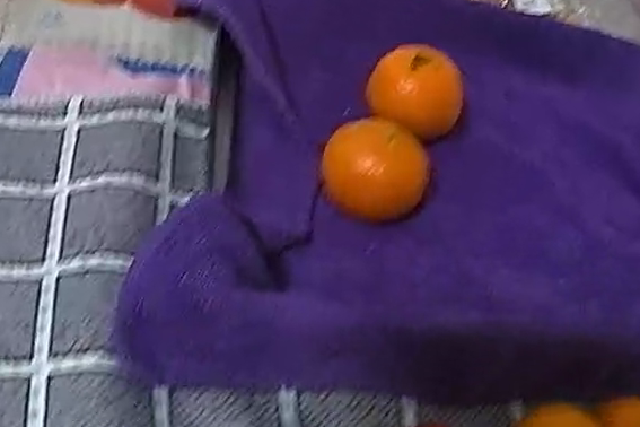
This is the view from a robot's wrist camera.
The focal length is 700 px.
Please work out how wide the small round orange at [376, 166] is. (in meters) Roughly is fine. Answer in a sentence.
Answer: The width across the small round orange at [376, 166] works out to 0.04 m.
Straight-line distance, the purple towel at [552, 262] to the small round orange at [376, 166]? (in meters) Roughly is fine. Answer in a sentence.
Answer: From the purple towel at [552, 262] to the small round orange at [376, 166] it is 0.09 m.
